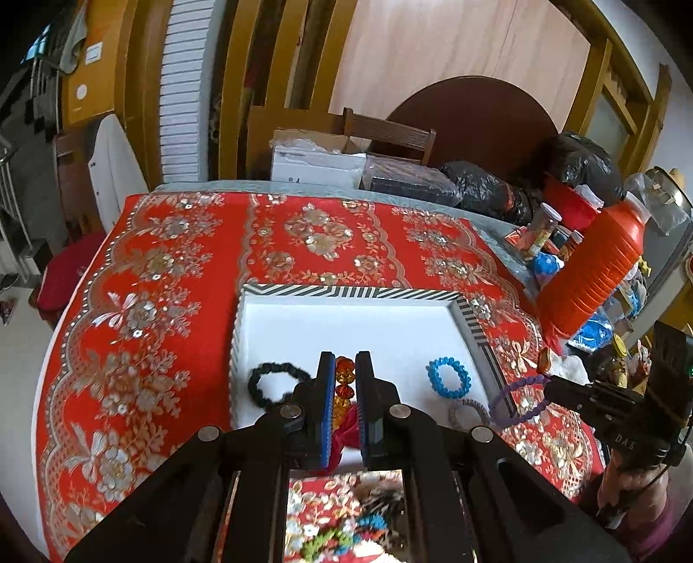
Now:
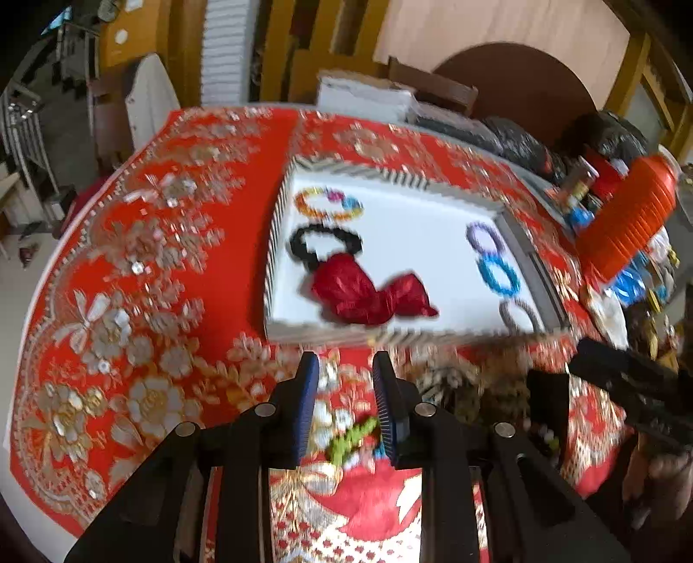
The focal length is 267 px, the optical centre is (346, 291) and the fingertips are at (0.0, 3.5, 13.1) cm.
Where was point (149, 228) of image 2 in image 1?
[122, 365]
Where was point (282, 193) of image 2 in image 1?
[236, 327]
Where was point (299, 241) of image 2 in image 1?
[254, 386]
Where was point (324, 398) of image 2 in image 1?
[294, 517]
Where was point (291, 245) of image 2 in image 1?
[249, 389]
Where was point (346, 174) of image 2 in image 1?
[296, 294]
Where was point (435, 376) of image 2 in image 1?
[382, 493]
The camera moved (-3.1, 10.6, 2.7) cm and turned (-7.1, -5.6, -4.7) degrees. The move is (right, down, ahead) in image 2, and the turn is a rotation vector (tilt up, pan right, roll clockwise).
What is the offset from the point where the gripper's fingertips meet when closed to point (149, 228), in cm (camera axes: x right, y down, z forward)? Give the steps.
Match in image 1: (122, 365)
Lens distortion: too large to triangulate
Depth by eye ≈ 23.3 cm
Right of the camera ≈ -22.2 cm
Down from the camera ≈ -7.0 cm
Offset = (right, down, depth) - fingertips = (-22.2, -7.0, 23.3) - (0.0, 3.5, 13.1) = (-22.2, -10.5, 10.2) cm
Between the fingers? no
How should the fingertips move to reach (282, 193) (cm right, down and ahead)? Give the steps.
Match in image 1: (236, 327)
Lens distortion: too large to triangulate
Depth by eye ≈ 24.4 cm
Right of the camera ≈ -6.4 cm
Down from the camera ≈ -9.6 cm
Offset = (right, down, depth) - fingertips = (-6.4, -9.6, 24.4) - (0.0, 3.5, 13.1) = (-6.4, -13.1, 11.3) cm
Between the fingers? no
